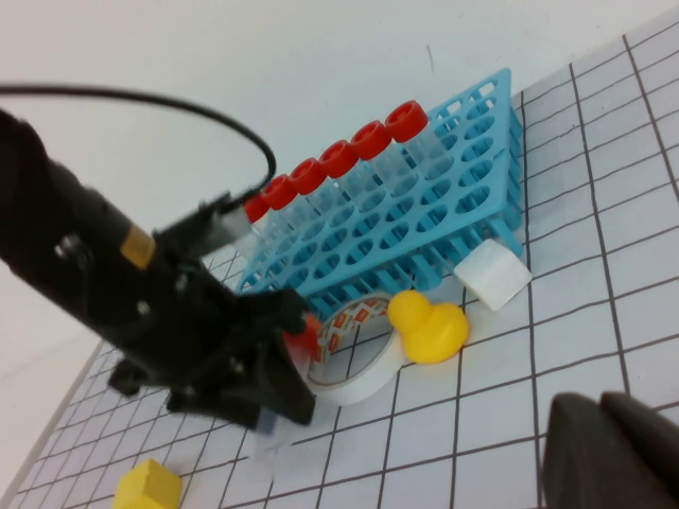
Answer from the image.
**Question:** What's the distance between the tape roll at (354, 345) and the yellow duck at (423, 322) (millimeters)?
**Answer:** 81

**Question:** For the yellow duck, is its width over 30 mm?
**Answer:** yes

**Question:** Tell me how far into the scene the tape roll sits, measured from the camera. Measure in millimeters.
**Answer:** 461

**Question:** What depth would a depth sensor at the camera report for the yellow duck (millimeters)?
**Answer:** 394

